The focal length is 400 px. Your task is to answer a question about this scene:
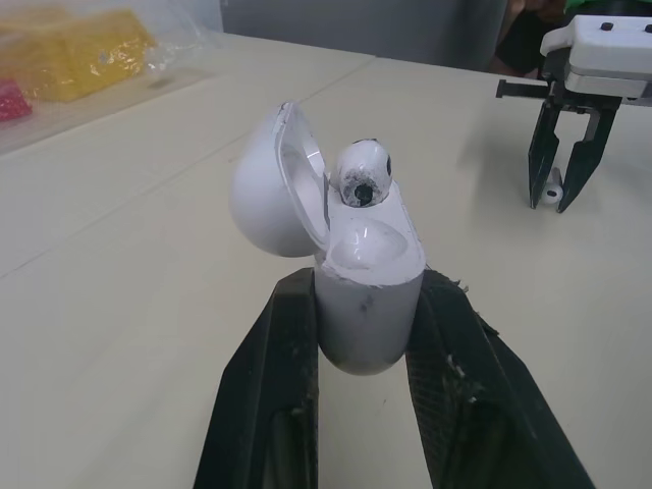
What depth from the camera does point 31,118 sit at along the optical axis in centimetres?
40.6

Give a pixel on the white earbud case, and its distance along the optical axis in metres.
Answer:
(369, 269), 0.069 metres

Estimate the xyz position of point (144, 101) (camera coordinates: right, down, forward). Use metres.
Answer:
(-0.208, -0.163, 0.452)

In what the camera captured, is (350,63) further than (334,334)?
Yes

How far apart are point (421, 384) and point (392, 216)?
0.03 m

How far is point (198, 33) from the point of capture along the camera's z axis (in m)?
0.51

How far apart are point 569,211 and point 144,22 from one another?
0.52 m

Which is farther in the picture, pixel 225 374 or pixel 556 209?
pixel 556 209

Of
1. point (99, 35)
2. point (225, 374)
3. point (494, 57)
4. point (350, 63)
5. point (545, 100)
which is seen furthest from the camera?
point (494, 57)

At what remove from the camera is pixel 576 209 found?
0.29 m

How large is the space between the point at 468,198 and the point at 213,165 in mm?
206

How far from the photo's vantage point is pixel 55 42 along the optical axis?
1.324ft

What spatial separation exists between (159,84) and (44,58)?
0.12 meters

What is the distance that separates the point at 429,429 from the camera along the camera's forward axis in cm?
7.0

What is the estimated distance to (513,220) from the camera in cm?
27.8

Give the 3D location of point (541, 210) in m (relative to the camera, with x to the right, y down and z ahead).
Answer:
(0.154, -0.024, 0.286)

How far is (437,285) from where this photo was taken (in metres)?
0.08

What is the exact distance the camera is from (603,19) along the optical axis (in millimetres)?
218
